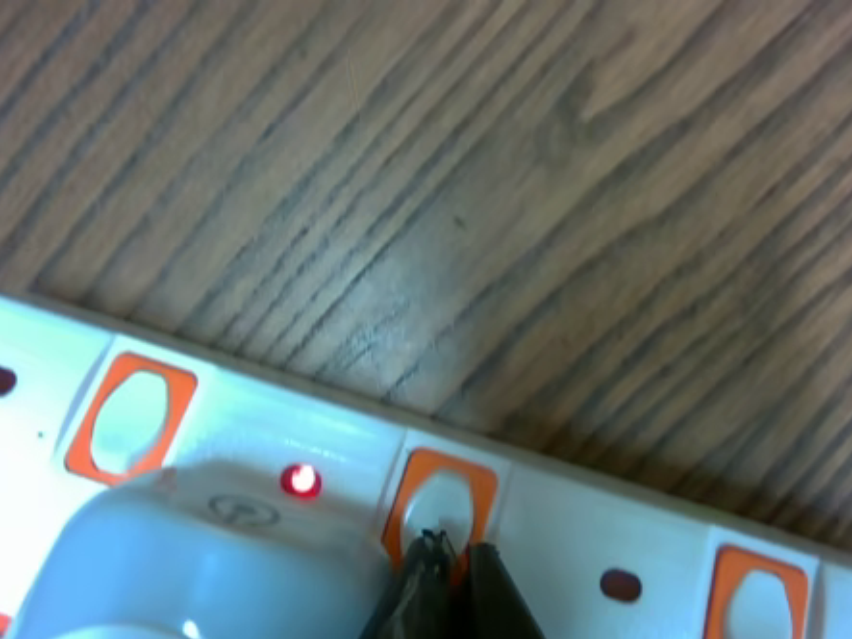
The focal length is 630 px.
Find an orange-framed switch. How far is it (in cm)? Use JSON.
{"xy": [129, 364], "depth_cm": 10.8}
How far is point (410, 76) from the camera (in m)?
0.127
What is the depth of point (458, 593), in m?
0.078
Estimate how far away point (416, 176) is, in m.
0.127
